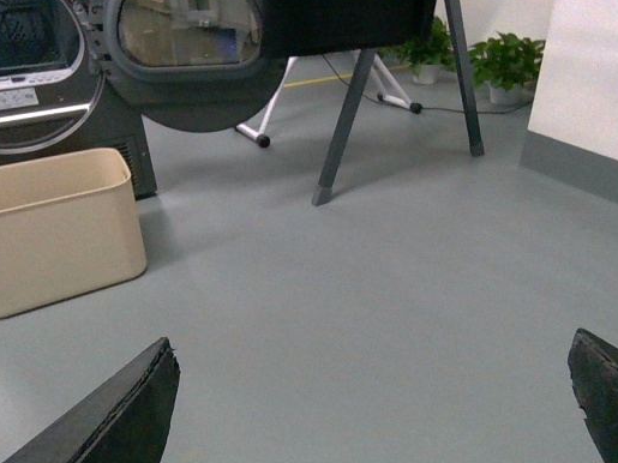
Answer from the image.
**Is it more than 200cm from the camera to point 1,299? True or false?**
false

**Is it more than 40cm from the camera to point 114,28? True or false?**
true

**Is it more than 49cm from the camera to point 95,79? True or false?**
true

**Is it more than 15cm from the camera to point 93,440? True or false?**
false

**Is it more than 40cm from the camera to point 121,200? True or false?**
true

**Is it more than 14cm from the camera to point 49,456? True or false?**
false

